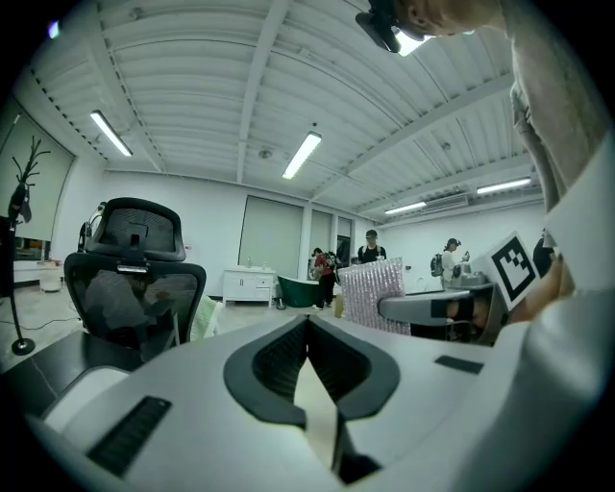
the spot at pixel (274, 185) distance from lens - 11.1ft
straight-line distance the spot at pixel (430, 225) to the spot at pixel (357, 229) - 7.3ft
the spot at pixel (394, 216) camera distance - 14.6ft
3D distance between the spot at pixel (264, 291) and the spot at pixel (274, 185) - 8.1ft
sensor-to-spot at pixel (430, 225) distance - 11.4ft
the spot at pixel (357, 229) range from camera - 14.8ft
